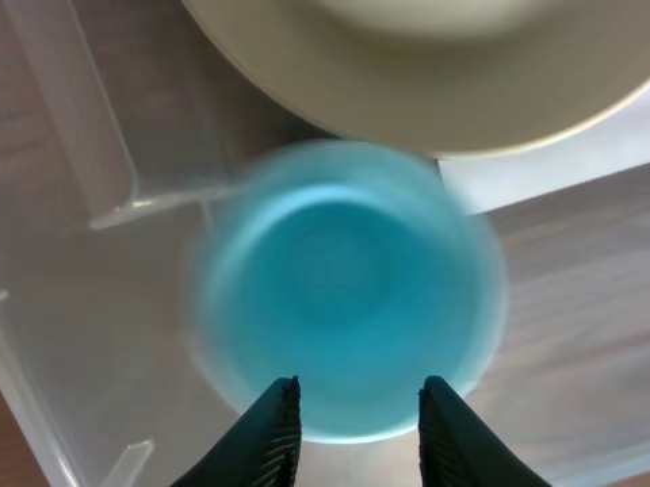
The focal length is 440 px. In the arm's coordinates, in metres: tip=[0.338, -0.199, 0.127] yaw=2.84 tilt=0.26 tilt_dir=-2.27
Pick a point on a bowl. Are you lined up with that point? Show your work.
Bowl: pixel (573, 58)
Where the gripper would land: (320, 254)
Error right in the image: about 0.081 m
Error up in the image: about 0.084 m
Image right, in the arm's axes = (cos(yaw), sin(yaw)) = (cos(2.84), sin(2.84)) = (-0.955, 0.297)
Image up, in the arm's axes = (-sin(yaw), cos(yaw)) = (-0.297, -0.955)
Move = error right * image right + error up * image up = 0.081 * (-0.955, 0.297) + 0.084 * (-0.297, -0.955) = (-0.102, -0.056) m
Target = tip + move = (0.338, -0.199) + (-0.102, -0.056) = (0.236, -0.255) m
Length of the move = sqrt((-0.102)^2 + (-0.056)^2) = 0.116 m
Lined up (within 0.02 m)? 0.116 >= 0.02, so no
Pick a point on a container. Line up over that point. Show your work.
Container: pixel (92, 127)
Where the gripper would land: (320, 254)
Error right in the image: about -0.106 m
Error up in the image: about 0.062 m
Image right, in the arm's axes = (cos(yaw), sin(yaw)) = (cos(2.84), sin(2.84)) = (-0.955, 0.297)
Image up, in the arm's axes = (-sin(yaw), cos(yaw)) = (-0.297, -0.955)
Move = error right * image right + error up * image up = -0.106 * (-0.955, 0.297) + 0.062 * (-0.297, -0.955) = (0.083, -0.091) m
Target = tip + move = (0.338, -0.199) + (0.083, -0.091) = (0.421, -0.290) m
Length of the move = sqrt(0.083^2 + (-0.091)^2) = 0.123 m
Lined up to begin with (within 0.02 m)? 0.123 >= 0.02, so no
